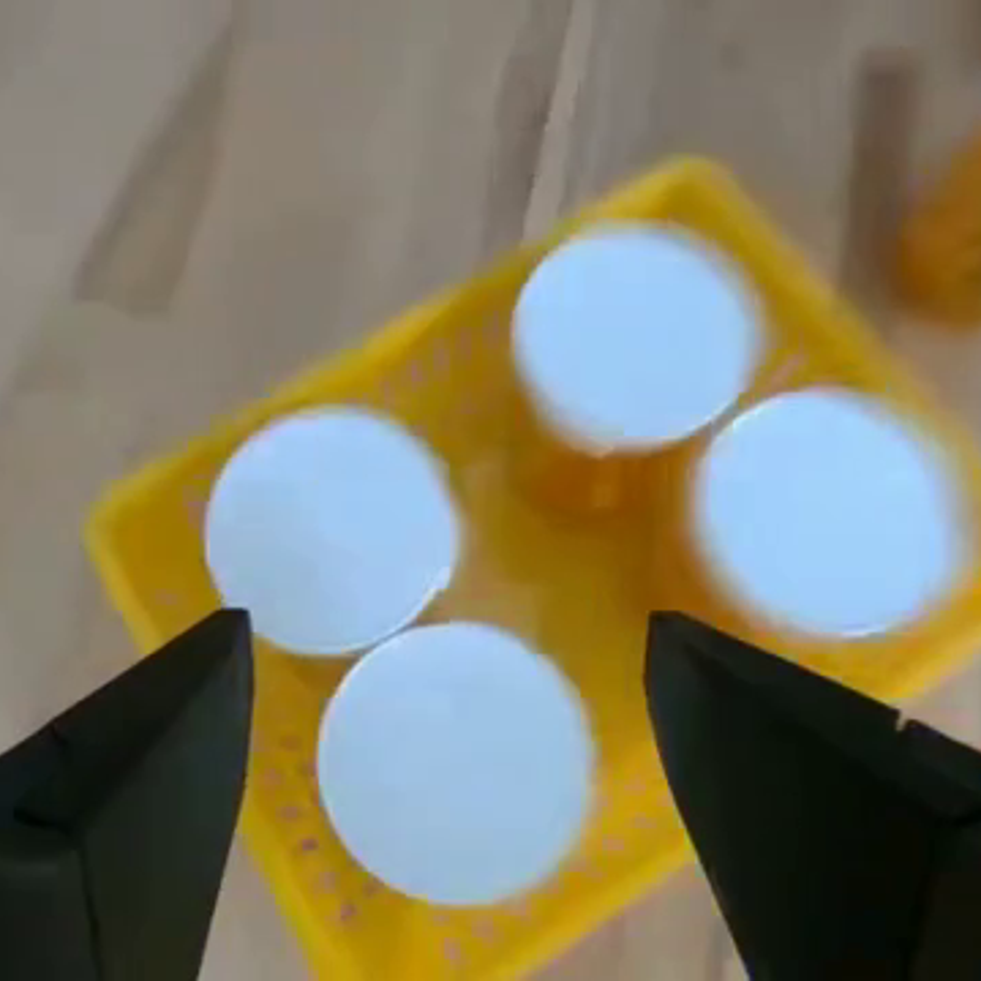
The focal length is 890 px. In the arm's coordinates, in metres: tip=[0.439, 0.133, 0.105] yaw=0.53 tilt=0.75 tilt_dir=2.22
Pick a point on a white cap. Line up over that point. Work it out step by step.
White cap: at (456, 734)
Going straight down, the gripper lands at: (469, 693)
Gap right in the picture ≈ -0.002 m
Gap up in the picture ≈ -0.007 m
Picture right, in the arm's axes = (cos(yaw), sin(yaw)) = (cos(0.53), sin(0.53)) = (0.863, 0.506)
Picture up, in the arm's axes = (-sin(yaw), cos(yaw)) = (-0.506, 0.863)
Move = gap right × picture right + gap up × picture up = -0.002 × (0.863, 0.506) + (-0.007) × (-0.506, 0.863) = (0.002, -0.007) m
New position = tip + move = (0.439, 0.133) + (0.002, -0.007) = (0.441, 0.126) m
Length of the move = √(0.002² + (-0.007)²) = 0.007 m
Lined up to begin with (within 0.02 m)? 0.007 < 0.02, so yes
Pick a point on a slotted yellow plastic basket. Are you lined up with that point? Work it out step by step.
Slotted yellow plastic basket: at (565, 581)
Going straight down, the gripper lands at: (469, 693)
Gap right in the picture ≈ 0.024 m
Gap up in the picture ≈ 0.037 m
Picture right, in the arm's axes = (cos(yaw), sin(yaw)) = (cos(0.53), sin(0.53)) = (0.863, 0.506)
Picture up, in the arm's axes = (-sin(yaw), cos(yaw)) = (-0.506, 0.863)
Move = gap right × picture right + gap up × picture up = 0.024 × (0.863, 0.506) + 0.037 × (-0.506, 0.863) = (0.002, 0.044) m
New position = tip + move = (0.439, 0.133) + (0.002, 0.044) = (0.441, 0.177) m
Length of the move = √(0.002² + 0.044²) = 0.044 m
Lined up (within 0.02 m)? 0.044 ≥ 0.02, so no
